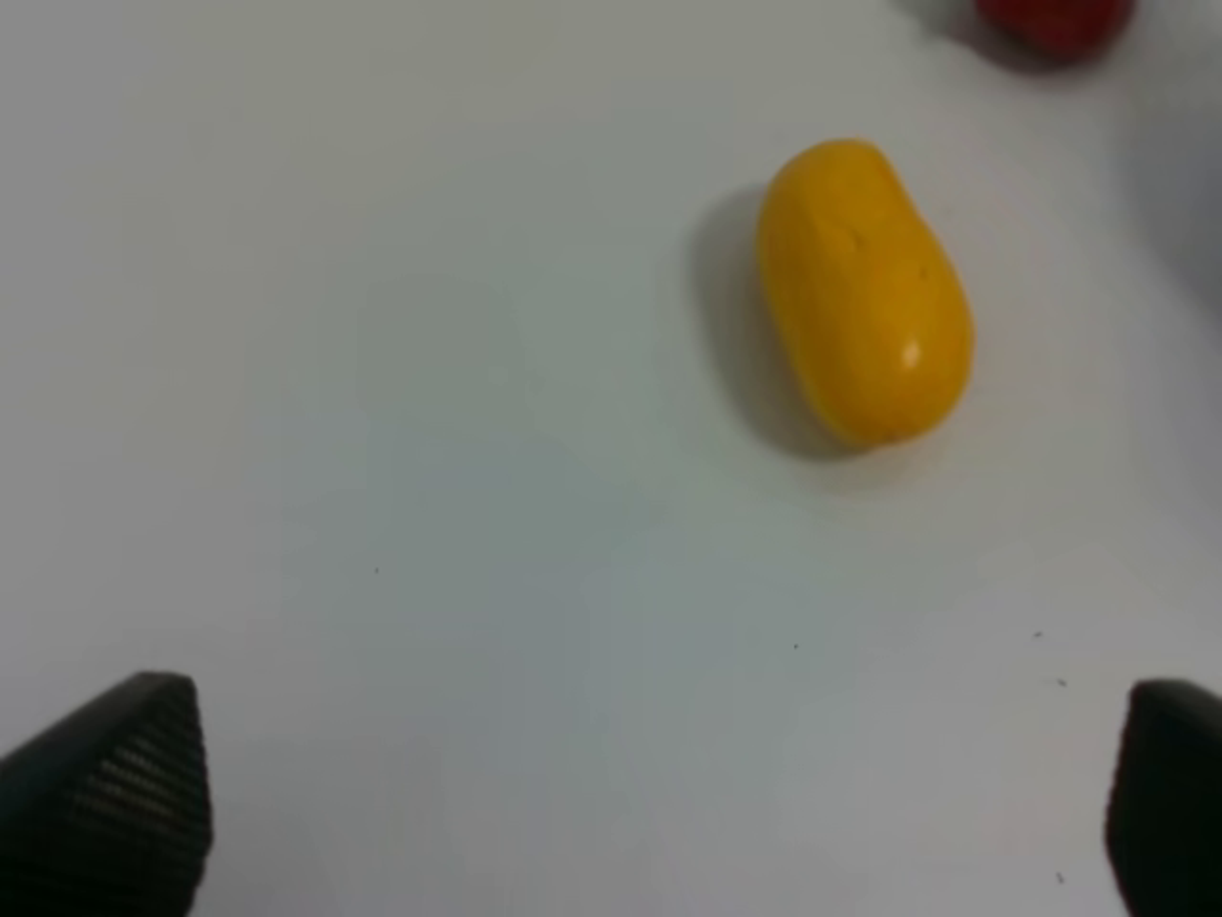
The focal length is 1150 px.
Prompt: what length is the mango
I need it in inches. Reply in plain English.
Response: 4.0 inches end to end.

